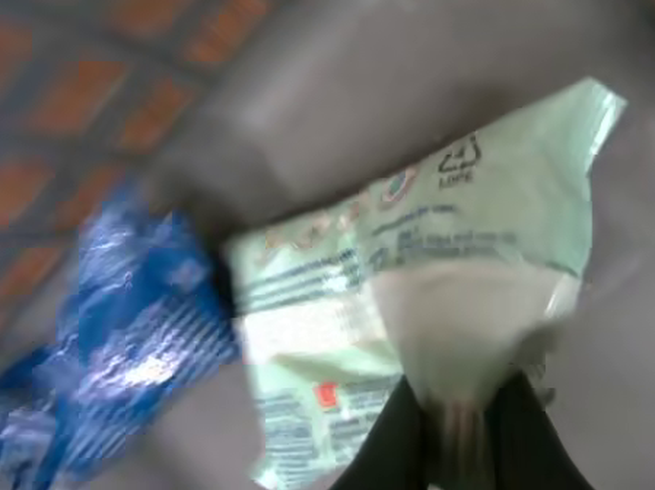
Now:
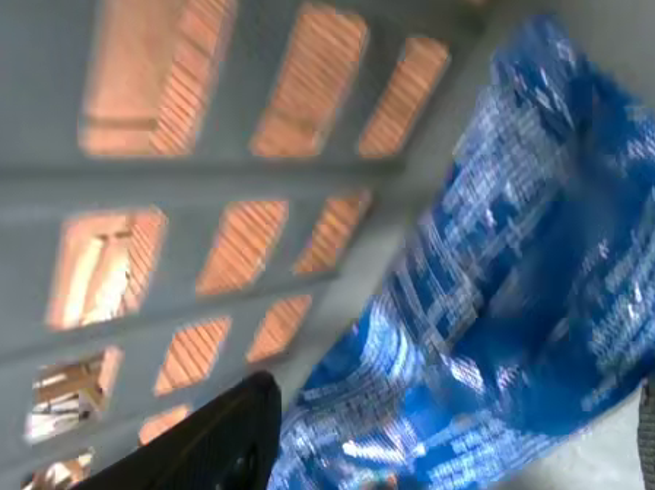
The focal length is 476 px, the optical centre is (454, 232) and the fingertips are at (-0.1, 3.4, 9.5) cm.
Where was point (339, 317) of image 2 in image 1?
[26, 336]
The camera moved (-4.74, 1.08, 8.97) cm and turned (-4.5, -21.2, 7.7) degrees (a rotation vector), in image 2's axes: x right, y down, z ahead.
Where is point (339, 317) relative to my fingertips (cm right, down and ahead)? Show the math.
Match in image 1: (26, 336)
Lens distortion: too large to triangulate
Estimated depth ≈ 13.6 cm
Right of the camera = (x − centre x) × depth ÷ focal length = (339 − 454) × 13.6 ÷ 476 = -3.3 cm
Down from the camera = (y − centre y) × depth ÷ focal length = (317 − 232) × 13.6 ÷ 476 = 2.4 cm
From the fingertips = (right, down, depth) − fingertips = (-3.3, 2.4, 13.6) − (-0.1, 3.4, 9.5) = (-3.2, -1.0, 4.1) cm
If I closed now, would that point be between the fingertips? no
